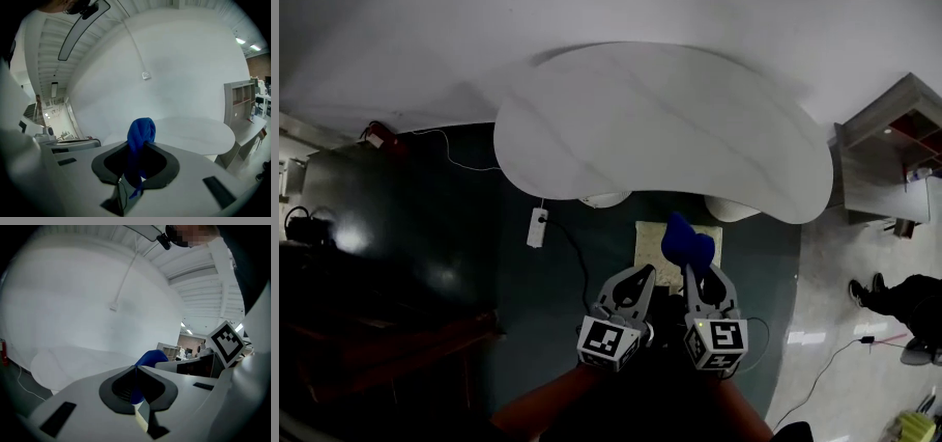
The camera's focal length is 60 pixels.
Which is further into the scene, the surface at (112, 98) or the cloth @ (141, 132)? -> the surface at (112, 98)
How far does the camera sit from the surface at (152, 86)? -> ~766 mm
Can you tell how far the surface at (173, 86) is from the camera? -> ~672 mm
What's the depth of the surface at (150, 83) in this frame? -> ~765 mm
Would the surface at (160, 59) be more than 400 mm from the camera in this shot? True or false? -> true
